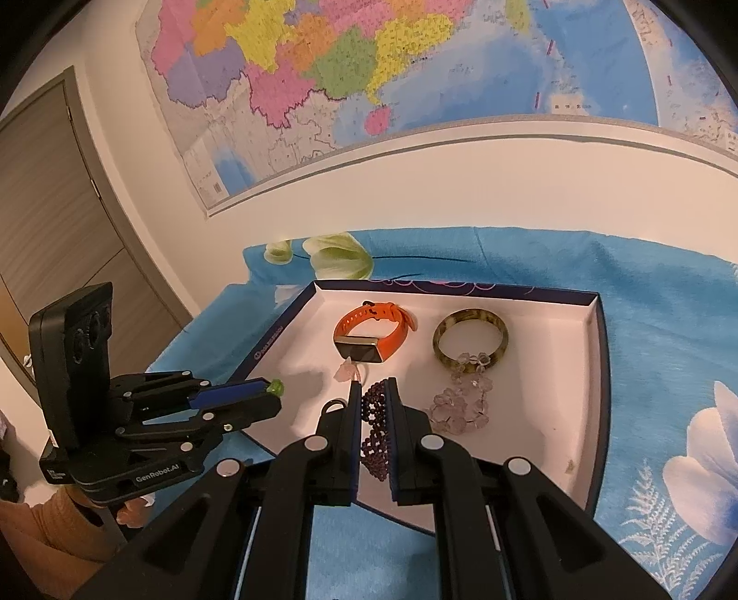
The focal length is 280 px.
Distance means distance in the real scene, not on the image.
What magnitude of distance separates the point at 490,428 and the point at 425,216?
23.1 cm

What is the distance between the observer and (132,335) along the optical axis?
0.917 meters

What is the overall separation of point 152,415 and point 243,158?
1.304 feet

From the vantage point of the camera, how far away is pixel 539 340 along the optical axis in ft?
0.628

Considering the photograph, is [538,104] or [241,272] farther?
[241,272]

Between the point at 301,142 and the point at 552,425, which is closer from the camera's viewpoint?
the point at 552,425

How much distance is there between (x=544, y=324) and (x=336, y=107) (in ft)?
0.982

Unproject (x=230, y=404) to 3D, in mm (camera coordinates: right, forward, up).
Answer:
(-85, 152, -52)

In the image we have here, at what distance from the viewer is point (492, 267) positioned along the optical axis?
0.849 ft

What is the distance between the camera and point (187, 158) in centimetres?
43.9

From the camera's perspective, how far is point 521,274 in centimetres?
24.2

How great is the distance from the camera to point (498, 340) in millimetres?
207

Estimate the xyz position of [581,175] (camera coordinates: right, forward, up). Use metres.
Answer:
(0.185, 0.172, 0.126)

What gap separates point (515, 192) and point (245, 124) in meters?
0.377

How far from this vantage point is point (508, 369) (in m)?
0.185

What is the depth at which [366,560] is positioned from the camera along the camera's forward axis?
0.403ft

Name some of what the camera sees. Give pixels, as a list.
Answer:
- purple beaded bracelet (376, 429)

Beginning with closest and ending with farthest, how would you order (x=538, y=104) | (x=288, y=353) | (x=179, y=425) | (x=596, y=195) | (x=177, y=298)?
(x=179, y=425) < (x=538, y=104) < (x=596, y=195) < (x=288, y=353) < (x=177, y=298)
